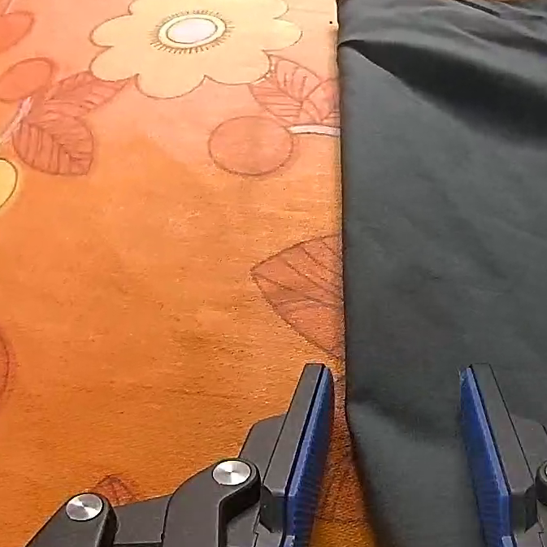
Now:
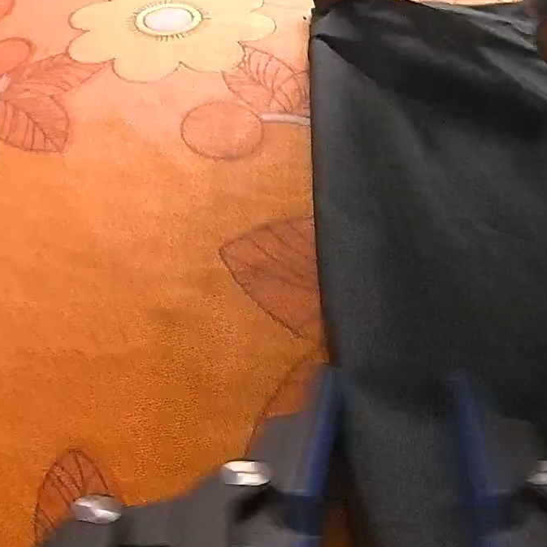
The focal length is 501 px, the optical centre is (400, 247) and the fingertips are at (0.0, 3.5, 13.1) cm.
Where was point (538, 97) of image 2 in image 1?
out of view
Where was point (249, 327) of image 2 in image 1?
[281, 351]
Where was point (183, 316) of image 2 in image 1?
[214, 340]
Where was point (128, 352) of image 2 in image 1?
[159, 378]
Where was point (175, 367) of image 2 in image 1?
[207, 393]
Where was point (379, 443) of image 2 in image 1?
[407, 458]
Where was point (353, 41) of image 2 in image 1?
[381, 44]
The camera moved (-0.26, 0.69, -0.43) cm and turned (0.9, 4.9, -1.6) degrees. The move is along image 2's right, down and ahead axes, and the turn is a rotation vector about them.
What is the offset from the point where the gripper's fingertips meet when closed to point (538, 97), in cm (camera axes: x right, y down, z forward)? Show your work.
In image 1: out of view, so can't triangulate
Estimated depth ≈ 22.0 cm
Right of the camera ≈ 6.4 cm
Down from the camera ≈ -7.0 cm
From the fingertips = (right, down, depth) - fingertips = (6.4, -7.0, 22.0) - (0.0, 3.5, 13.1) = (6.4, -10.5, 8.9) cm
Would the fingertips close on that exact spot? no
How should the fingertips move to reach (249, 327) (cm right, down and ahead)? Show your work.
In image 1: (281, 351)
Lens distortion: small
With the camera's turn undone = (281, 351) rotated by (-0.9, -4.9, 1.6) degrees = (231, 358)
Parallax in y = 358 - 327 = 31 px
Pixels from centre = 358 - 247 = 111 px
Depth = (focal length × move down - pixels from centre × move ahead) / parallax = (501 × 0.69 - 111 × (-0.43)) / 31 = (345.69 - (-47.73)) / 31 = 393.42 / 31 = 12.7 cm
Right of the camera ≈ -4.0 cm
Down from the camera ≈ 2.1 cm
From the fingertips = (right, down, depth) - fingertips = (-4.0, 2.1, 12.7) - (0.0, 3.5, 13.1) = (-4.0, -1.4, -0.4) cm
Would the fingertips close on that exact spot? maybe
